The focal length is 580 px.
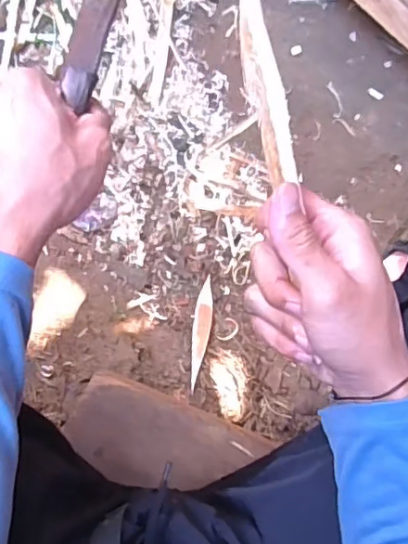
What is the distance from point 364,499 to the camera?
1.129 ft

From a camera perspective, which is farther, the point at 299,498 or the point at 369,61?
the point at 369,61

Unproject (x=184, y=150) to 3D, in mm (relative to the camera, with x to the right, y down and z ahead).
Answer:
(-27, -166, 832)

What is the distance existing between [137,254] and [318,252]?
0.537 m

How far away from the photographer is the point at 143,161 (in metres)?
0.838

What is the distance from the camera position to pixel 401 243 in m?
0.740

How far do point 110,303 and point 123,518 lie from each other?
37.6 centimetres

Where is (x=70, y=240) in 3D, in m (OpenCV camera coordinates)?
(-0.183, -0.039, 0.793)

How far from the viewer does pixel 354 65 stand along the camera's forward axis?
769mm

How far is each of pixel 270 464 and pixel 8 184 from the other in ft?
1.080

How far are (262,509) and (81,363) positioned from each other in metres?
0.353

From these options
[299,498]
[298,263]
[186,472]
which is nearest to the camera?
[298,263]

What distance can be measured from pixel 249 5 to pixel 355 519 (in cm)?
30.5

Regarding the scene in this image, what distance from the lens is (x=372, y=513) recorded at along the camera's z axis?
341 mm

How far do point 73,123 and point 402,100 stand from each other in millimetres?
554

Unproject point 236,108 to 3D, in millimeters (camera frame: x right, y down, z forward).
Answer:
(45, -219, 819)

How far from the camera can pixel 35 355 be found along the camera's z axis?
72.2 centimetres

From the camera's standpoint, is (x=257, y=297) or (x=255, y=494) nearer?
(x=257, y=297)

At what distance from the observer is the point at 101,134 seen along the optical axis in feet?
1.168

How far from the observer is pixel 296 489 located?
16.96 inches

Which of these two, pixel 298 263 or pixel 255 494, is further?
pixel 255 494

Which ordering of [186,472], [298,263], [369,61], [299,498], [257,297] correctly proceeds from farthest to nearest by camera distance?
[369,61] > [186,472] > [299,498] > [257,297] > [298,263]

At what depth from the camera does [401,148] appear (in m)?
0.785
